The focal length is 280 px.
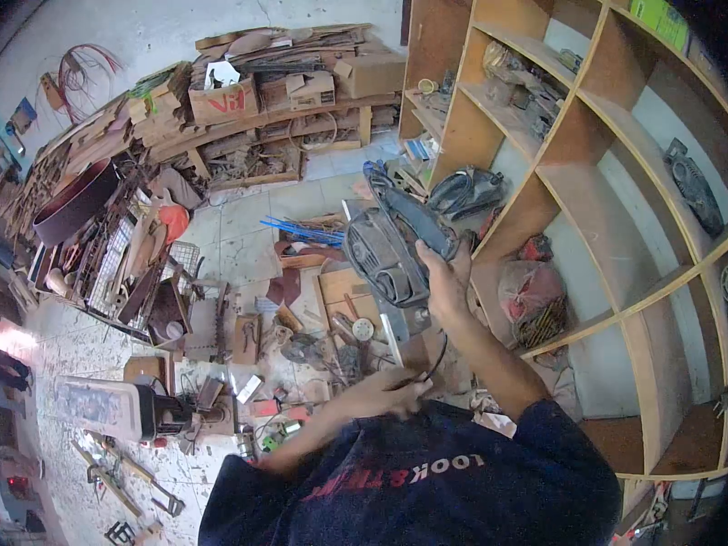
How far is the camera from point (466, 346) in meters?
0.374

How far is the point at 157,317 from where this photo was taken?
3.325 ft

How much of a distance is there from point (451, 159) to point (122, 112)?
2.000 metres

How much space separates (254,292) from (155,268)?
2.457 feet

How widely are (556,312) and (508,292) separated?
0.683 feet

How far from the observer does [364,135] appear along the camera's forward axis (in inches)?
79.33

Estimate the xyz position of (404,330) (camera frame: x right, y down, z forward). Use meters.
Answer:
(0.066, 0.093, 0.444)

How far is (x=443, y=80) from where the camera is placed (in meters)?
0.995

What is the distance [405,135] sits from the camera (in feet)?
4.118

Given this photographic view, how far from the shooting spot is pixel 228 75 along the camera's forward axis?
1.241 meters

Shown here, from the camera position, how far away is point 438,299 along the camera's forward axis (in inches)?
15.35

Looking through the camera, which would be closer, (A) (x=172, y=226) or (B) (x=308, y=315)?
(A) (x=172, y=226)

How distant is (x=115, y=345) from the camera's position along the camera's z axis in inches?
53.06

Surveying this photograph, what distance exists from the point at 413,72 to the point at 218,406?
1.876 metres

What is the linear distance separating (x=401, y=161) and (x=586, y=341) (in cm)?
124.2

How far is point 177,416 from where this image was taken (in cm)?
64.2

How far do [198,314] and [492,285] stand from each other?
154.6cm

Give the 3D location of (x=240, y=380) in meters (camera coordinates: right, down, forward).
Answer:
(-0.675, 0.588, 1.350)

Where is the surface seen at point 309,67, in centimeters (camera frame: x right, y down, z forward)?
(-34.5, -143.5, 152.1)
